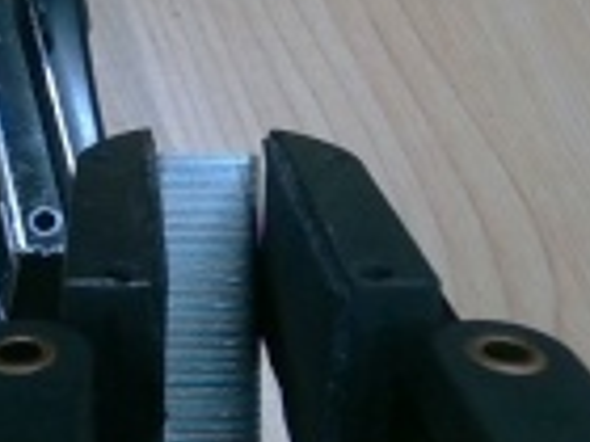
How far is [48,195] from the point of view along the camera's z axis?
0.196m

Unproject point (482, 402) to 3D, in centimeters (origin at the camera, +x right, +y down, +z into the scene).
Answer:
(1.3, 1.3, 6.9)

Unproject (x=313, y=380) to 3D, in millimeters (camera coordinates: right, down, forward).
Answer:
(1, 14, 84)

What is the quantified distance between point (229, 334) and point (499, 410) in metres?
0.040

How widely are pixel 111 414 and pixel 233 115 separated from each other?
181 millimetres

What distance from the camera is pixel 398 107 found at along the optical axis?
26.3 cm

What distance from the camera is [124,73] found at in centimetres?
25.2

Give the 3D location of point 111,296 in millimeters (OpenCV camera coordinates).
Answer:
(-15, 6, 75)

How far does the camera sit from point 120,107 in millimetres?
248

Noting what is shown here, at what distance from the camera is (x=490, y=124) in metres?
0.266

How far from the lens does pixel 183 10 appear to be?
0.266m

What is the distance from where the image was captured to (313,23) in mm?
272

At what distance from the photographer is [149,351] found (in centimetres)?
7.7

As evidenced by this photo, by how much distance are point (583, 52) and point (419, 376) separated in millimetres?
228

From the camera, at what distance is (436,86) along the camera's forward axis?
0.268 meters

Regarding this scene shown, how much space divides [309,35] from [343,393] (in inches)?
7.95

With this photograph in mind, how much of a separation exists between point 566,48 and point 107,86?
0.135m

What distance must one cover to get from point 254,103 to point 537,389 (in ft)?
0.633
